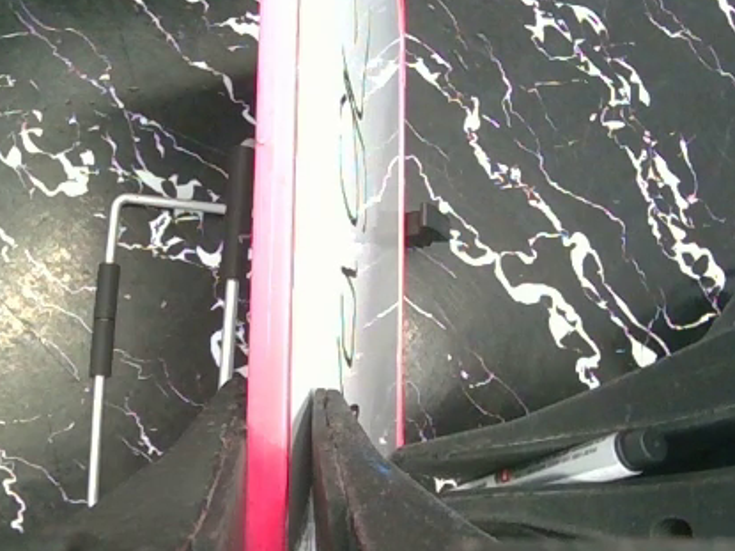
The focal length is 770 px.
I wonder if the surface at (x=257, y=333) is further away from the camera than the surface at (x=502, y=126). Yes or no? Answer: No.
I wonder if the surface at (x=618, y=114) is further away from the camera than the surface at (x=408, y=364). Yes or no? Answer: Yes.
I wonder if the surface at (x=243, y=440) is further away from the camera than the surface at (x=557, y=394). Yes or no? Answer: No.
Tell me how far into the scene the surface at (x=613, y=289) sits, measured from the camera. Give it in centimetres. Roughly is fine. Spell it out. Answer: Forty-seven centimetres.
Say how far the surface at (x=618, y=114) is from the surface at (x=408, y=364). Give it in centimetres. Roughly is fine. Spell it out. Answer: Twenty-two centimetres.
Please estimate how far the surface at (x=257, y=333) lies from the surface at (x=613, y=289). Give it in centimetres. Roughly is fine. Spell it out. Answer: Thirty-nine centimetres.
